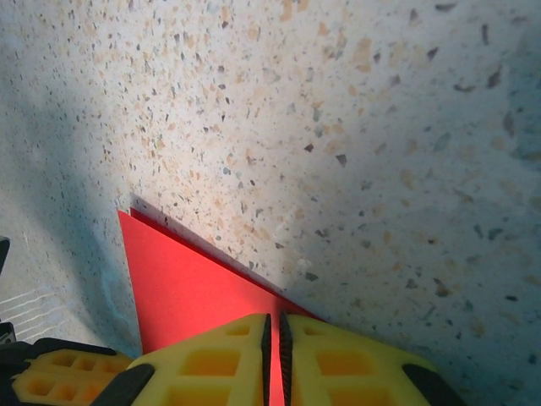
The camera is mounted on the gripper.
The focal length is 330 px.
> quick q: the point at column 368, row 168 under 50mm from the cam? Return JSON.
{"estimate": false}
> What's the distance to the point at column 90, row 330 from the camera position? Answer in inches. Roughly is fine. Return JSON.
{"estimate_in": 9}
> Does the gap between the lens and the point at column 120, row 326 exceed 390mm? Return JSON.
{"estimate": false}
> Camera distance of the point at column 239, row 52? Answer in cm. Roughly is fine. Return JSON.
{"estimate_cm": 8}
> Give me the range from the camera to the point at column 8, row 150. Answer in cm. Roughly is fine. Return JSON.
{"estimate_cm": 26}
